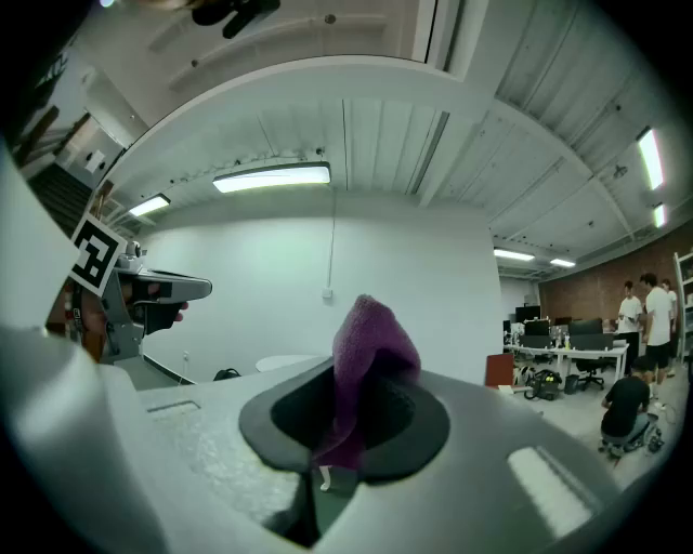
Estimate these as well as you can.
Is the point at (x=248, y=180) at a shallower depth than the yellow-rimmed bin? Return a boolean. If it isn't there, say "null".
null
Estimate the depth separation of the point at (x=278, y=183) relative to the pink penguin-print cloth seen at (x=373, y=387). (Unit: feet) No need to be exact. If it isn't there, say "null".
null
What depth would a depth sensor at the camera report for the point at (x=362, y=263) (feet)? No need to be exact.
5ft, roughly.
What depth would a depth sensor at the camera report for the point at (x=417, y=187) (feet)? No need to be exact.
5ft from the camera.
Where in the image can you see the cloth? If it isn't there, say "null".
(x=370, y=350)
